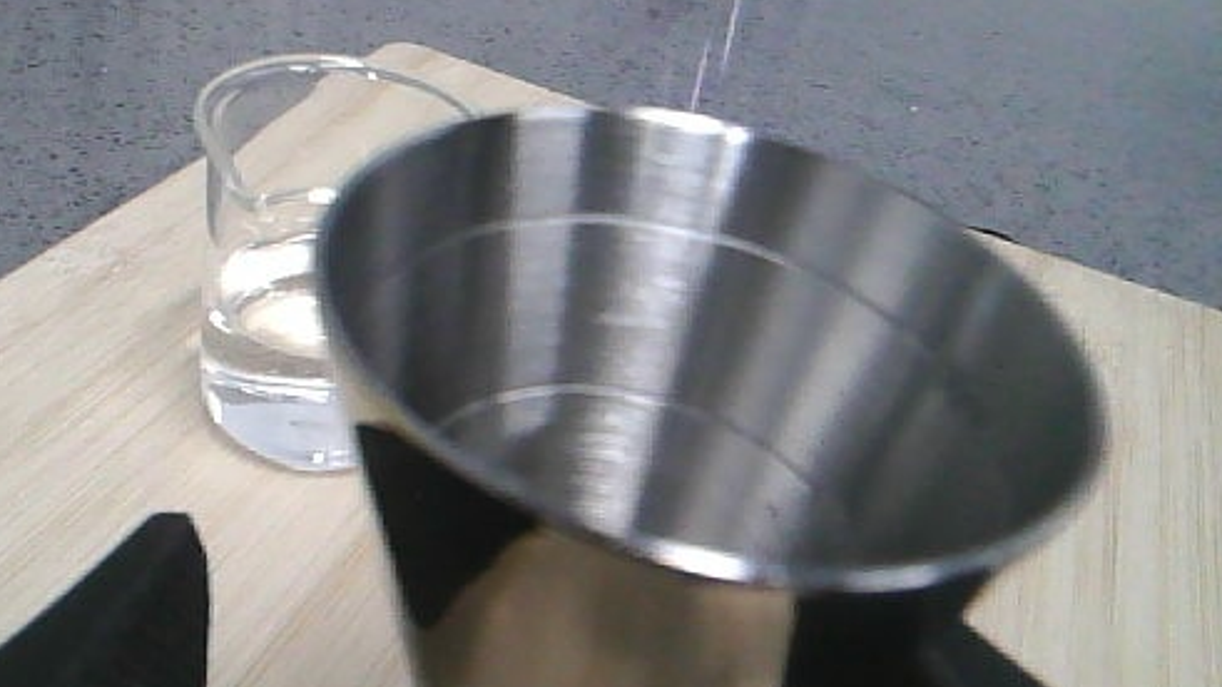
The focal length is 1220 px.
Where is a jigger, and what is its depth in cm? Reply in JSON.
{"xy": [680, 382], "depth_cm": 11.3}
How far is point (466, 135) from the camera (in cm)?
9.8
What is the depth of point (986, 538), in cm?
7.8
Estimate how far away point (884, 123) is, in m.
0.43
